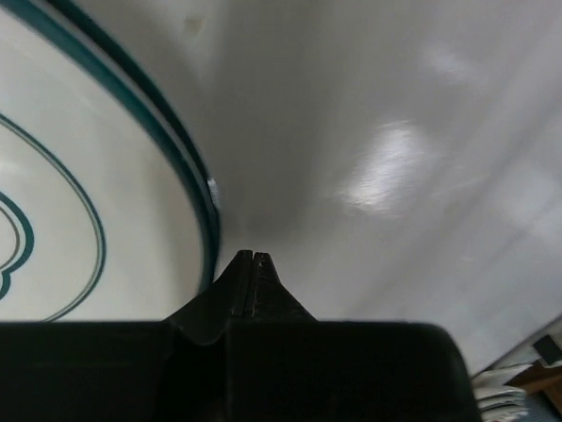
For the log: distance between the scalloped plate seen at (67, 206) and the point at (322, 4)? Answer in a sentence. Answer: distance from the scalloped plate seen at (67, 206) to the point at (322, 4) is roughly 91 mm
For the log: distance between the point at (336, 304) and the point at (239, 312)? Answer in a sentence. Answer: distance from the point at (336, 304) to the point at (239, 312) is roughly 151 mm
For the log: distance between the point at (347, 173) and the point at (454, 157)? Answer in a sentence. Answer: distance from the point at (347, 173) to the point at (454, 157) is roughly 50 mm
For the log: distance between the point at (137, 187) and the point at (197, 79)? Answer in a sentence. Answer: distance from the point at (137, 187) to the point at (197, 79) is roughly 36 mm
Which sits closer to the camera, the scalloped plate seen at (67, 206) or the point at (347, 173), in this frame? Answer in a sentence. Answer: Looking at the scalloped plate seen at (67, 206) and the point at (347, 173), what sits nearer the lens is the scalloped plate seen at (67, 206).
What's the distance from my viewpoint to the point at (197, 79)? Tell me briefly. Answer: The depth of the point at (197, 79) is 100 mm.
